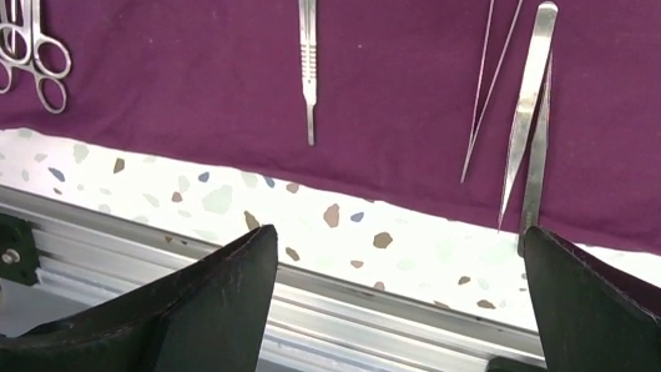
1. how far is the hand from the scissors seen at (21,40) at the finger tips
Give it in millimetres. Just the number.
345
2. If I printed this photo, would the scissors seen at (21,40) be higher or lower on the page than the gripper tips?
higher
